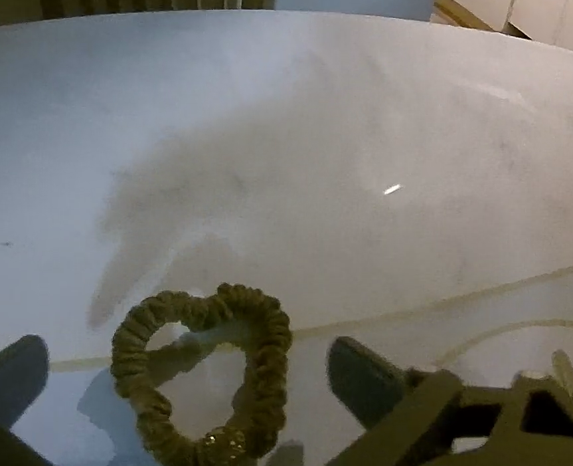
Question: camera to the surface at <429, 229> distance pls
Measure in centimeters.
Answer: Looks like 25.6 centimeters.

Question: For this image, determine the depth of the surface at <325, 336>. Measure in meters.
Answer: 0.196 meters.

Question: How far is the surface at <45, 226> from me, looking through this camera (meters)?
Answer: Its depth is about 0.198 meters.

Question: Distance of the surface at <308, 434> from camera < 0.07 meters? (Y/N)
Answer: N

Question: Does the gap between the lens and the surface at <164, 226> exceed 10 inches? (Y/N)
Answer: N

